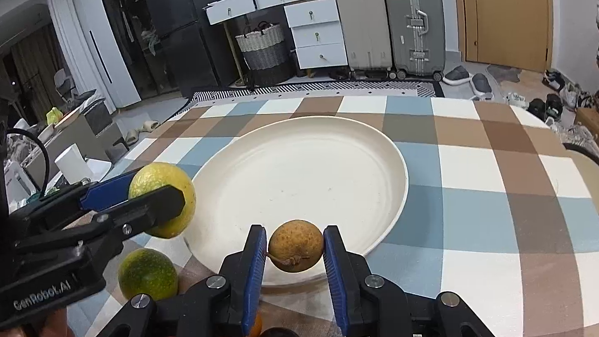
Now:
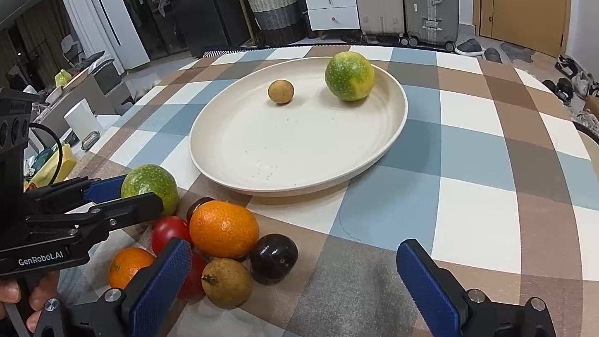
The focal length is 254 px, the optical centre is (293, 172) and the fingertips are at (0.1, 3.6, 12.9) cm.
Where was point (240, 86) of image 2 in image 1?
[232, 150]
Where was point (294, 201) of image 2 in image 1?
[297, 291]
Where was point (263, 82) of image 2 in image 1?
[255, 145]
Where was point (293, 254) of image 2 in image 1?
out of view
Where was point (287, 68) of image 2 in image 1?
[280, 129]
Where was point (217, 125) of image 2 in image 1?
[210, 195]
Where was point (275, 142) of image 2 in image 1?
[272, 218]
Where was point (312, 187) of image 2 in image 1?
[315, 277]
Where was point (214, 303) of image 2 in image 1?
out of view
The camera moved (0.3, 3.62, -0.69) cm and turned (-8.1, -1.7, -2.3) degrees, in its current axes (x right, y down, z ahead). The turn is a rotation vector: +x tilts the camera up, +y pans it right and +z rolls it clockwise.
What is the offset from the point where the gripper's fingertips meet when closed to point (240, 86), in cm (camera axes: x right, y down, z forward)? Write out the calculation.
Match in image 1: (232, 150)
Lens distortion: too large to triangulate
Estimated depth: about 29.6 cm
Right of the camera: about -6.5 cm
Down from the camera: about -10.6 cm
Offset = (right, down, depth) - fingertips = (-6.5, -10.6, 29.6) - (0.1, 3.6, 12.9) = (-6.6, -14.2, 16.7) cm
Is that point where the fingertips would close? no
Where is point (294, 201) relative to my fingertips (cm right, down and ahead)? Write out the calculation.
Match in image 1: (297, 291)
Lens distortion: too large to triangulate
Estimated depth: about 18.8 cm
Right of the camera = (x - centre x) * depth / focal length = (294 - 293) * 18.8 / 254 = 0.1 cm
Down from the camera = (y - centre y) * depth / focal length = (201 - 172) * 18.8 / 254 = 2.1 cm
Offset = (right, down, depth) - fingertips = (0.1, 2.1, 18.8) - (0.1, 3.6, 12.9) = (0.0, -1.5, 5.9) cm
Is that point where the fingertips would close? no
